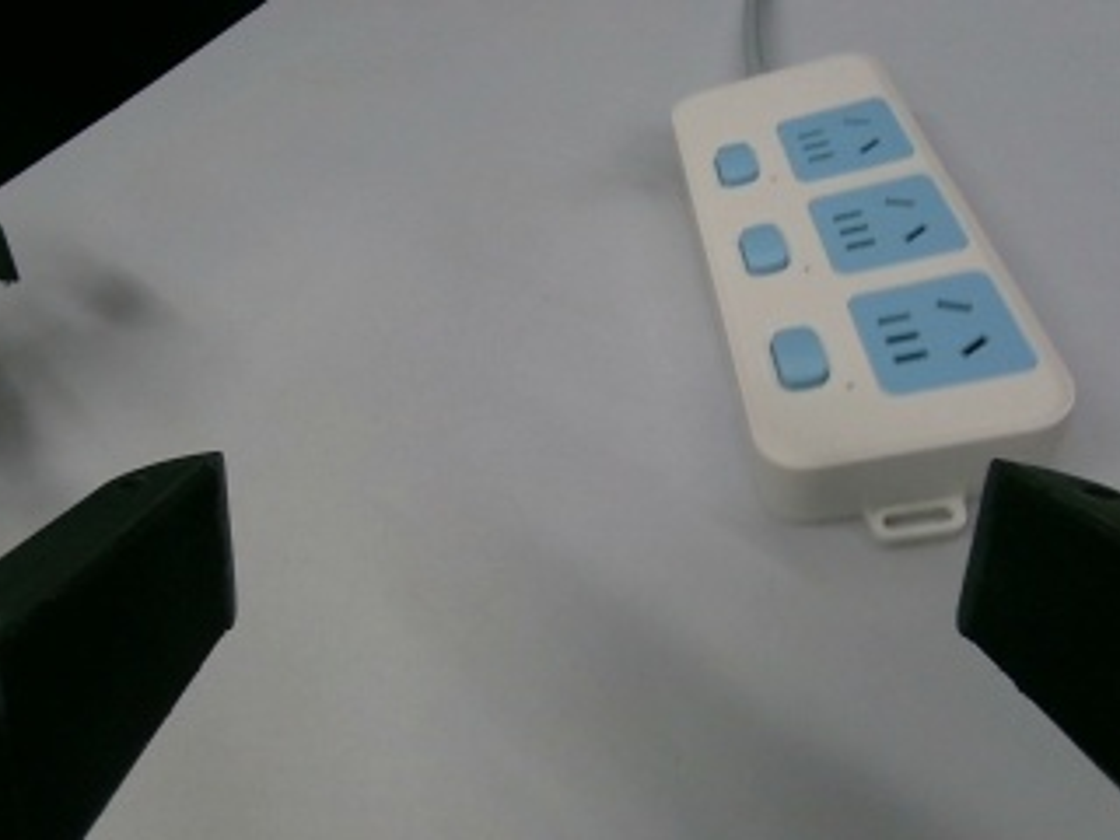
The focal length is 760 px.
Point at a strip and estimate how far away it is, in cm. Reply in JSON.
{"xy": [869, 285], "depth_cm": 20.0}
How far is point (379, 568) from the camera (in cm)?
22.9
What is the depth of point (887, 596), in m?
0.18
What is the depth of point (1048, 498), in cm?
7.9
